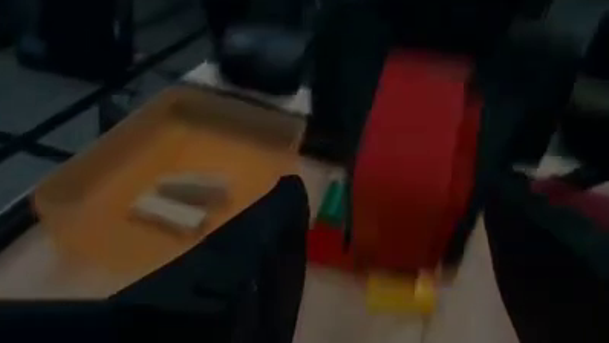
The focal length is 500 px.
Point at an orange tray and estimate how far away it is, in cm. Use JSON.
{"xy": [195, 130], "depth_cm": 66.5}
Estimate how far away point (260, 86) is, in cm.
21.7
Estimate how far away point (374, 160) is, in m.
0.10
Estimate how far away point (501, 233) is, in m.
0.10
